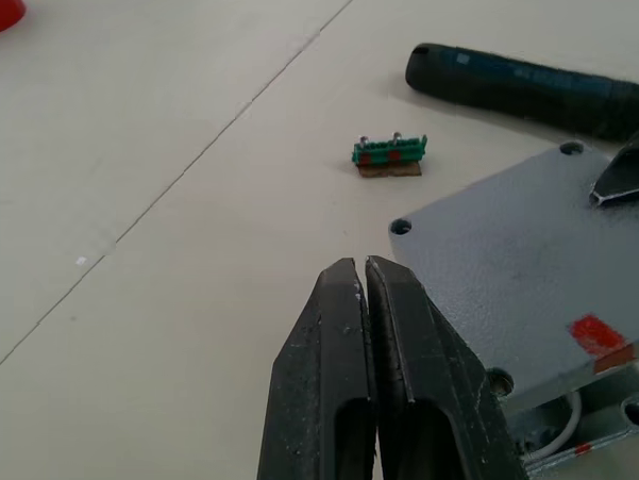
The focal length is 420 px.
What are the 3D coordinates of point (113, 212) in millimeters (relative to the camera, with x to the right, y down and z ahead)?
(-126, -17, 256)

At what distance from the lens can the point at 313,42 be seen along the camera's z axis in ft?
1.250

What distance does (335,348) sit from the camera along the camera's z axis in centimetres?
6.4

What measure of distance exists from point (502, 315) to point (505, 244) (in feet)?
0.085

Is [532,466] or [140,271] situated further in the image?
[140,271]

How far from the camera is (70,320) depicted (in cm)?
21.1

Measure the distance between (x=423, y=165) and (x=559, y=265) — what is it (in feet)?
0.560

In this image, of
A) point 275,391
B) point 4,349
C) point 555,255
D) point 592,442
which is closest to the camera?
point 275,391

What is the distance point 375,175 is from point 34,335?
0.210 meters

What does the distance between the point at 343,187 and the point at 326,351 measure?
0.213 meters

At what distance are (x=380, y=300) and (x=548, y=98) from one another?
0.271m

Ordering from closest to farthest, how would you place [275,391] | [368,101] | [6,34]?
[275,391] < [368,101] < [6,34]

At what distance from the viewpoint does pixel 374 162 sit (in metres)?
0.267

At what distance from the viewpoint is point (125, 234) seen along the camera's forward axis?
9.66 inches

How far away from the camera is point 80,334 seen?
0.206 m

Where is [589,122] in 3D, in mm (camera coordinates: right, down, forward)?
(181, -78, 277)

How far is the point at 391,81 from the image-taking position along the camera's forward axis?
339 millimetres

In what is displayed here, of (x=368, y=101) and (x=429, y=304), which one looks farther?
(x=368, y=101)

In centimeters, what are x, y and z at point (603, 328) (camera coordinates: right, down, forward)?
(7.4, 2.3, 10.8)

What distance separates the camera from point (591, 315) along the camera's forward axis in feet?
0.360

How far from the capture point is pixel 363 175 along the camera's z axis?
0.897 ft

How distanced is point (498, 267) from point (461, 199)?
3.3 cm

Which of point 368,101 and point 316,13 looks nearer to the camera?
point 368,101
